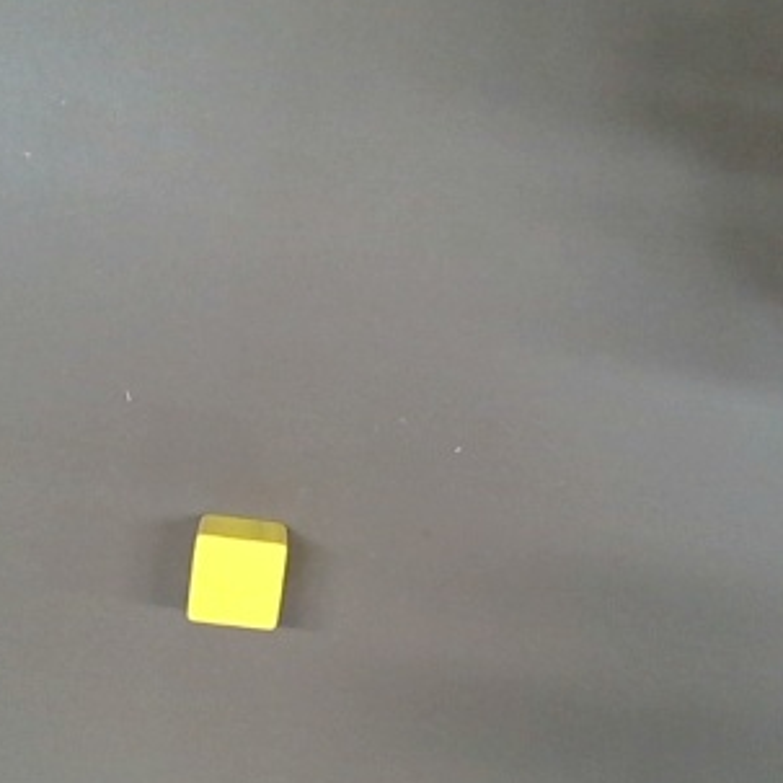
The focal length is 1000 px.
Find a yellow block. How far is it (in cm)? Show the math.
Position in the image: (239, 564)
Endpoints: (192, 566), (282, 577)
Span in the image = √((282 - 192)² + (577 - 566)²) = 91 px
Real span ≈ 4.9 cm
Depth = focal length · real span / span in the image = 1000 · 4.9 / 91 = 53.8 cm
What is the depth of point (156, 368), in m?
0.571
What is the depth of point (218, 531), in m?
0.552
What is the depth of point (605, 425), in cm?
57.0
